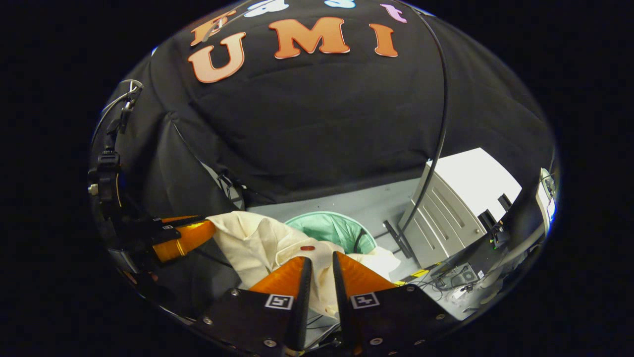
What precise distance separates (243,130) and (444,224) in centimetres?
109.0

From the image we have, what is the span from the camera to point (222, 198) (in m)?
0.901

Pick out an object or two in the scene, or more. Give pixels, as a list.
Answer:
- cream garment [257,243]
- white drawer cabinet [460,204]
- black cable [443,124]
- hamper [331,228]

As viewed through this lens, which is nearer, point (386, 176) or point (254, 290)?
point (254, 290)

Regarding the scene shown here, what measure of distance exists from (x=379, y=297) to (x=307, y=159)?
891mm

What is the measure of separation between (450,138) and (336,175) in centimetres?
104.3

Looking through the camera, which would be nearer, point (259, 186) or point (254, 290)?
point (254, 290)

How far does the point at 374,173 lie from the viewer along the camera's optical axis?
1050 mm

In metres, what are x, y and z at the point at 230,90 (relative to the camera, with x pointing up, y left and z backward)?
(0.514, 0.437, -0.572)

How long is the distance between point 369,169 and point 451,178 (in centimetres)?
59.8

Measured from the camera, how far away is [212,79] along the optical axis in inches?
19.16

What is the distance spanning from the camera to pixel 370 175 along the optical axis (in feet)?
3.486

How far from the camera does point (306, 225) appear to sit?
1.990 ft

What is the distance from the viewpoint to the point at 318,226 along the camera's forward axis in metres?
0.620

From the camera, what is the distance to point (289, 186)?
1.071m

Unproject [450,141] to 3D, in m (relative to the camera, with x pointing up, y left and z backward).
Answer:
(0.392, -1.114, -0.937)

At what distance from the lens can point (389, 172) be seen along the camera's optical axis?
106.5 centimetres
